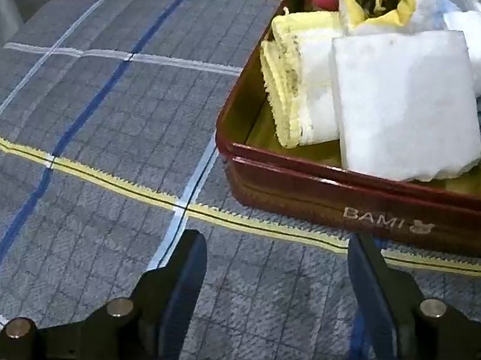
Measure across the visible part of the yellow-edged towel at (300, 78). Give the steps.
Actual size ≈ 7.2 cm
Edge pixels: (300, 12), (300, 145)
Apparent size = 145 − 12 = 133 px
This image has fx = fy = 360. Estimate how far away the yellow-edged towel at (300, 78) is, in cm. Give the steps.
Depth = focal length × actual size ÷ apparent size = 360 × 7.2 ÷ 133 = 19.5 cm
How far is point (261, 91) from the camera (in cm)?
20.2
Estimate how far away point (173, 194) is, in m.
0.194
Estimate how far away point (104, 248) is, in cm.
17.3
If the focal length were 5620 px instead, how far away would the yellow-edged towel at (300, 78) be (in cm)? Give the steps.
Depth = focal length × actual size ÷ apparent size = 5620 × 7.2 ÷ 133 = 304.2 cm
